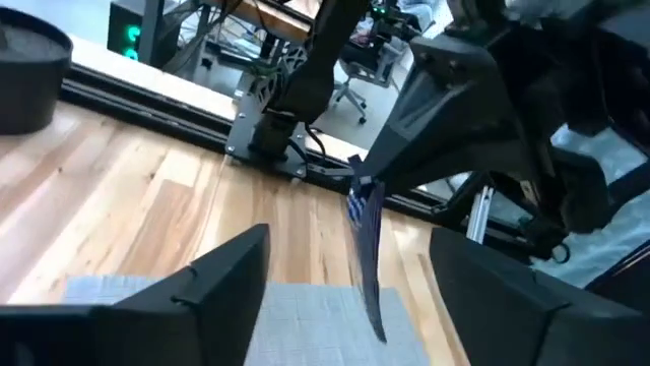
Query: Looking at the image, how far left or right of the fingertips is the sachet at pixel x=367, y=265 in cm? Just the number. Use signs: + is right.
Result: 0.7
Query: How far forward is the sachet at pixel x=367, y=265, measured from the fingertips along where the gripper points in cm? Just the number.
Result: 2.4
